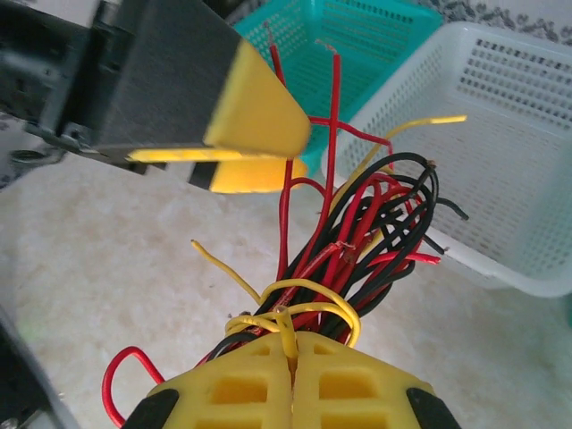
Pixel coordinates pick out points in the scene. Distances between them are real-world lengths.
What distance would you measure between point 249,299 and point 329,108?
33.6 centimetres

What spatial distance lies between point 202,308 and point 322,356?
0.37 m

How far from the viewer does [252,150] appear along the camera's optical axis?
11.6 centimetres

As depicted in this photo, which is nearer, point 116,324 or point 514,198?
point 116,324

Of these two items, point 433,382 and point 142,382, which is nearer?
point 433,382

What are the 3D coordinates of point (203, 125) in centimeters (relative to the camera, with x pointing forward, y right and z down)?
(10.7, -2.5, -2.8)

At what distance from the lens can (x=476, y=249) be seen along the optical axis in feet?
1.38

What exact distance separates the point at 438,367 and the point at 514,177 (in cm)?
27.8

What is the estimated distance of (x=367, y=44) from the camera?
1.992ft

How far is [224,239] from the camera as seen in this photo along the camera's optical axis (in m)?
0.47

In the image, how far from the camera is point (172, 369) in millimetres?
386

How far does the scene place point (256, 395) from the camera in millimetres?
72

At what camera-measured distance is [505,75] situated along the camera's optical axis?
499 mm

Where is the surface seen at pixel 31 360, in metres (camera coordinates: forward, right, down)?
(0.406, -0.297, 0.166)

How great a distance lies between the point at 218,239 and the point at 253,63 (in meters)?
0.38

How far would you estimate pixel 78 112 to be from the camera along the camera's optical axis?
4.74 inches

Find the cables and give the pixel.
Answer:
[357, 241]

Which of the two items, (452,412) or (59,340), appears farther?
(59,340)
